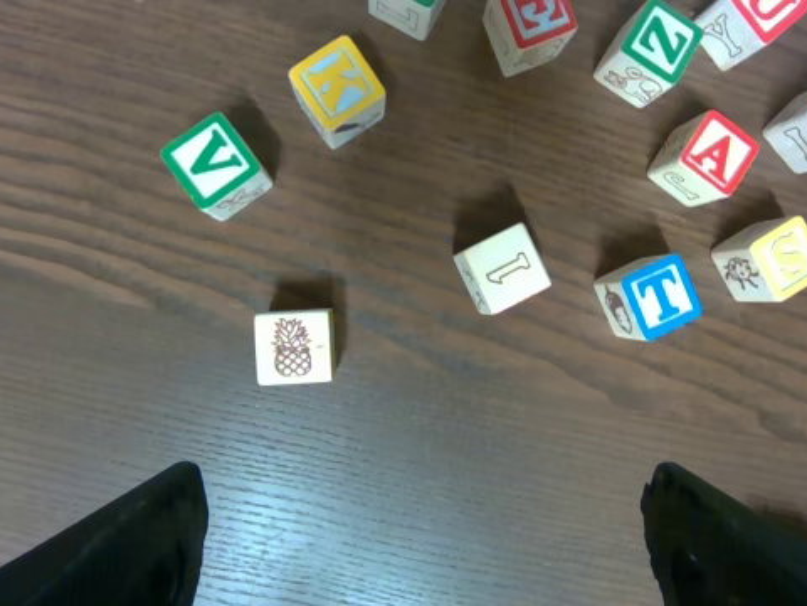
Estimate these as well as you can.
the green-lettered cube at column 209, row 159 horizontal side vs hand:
left
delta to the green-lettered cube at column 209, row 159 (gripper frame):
left 84 millimetres, up 28 millimetres, forward 151 millimetres
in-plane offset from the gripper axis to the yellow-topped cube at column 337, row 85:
left 34 millimetres, up 54 millimetres
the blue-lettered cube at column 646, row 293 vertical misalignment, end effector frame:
down 29 millimetres
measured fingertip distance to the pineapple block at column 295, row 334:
138 millimetres
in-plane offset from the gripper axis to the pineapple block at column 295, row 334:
left 50 millimetres, down 37 millimetres
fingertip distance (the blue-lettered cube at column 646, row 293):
178 millimetres
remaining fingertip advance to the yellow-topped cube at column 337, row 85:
170 millimetres
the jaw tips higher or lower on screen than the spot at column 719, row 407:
lower
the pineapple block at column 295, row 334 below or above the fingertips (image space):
above
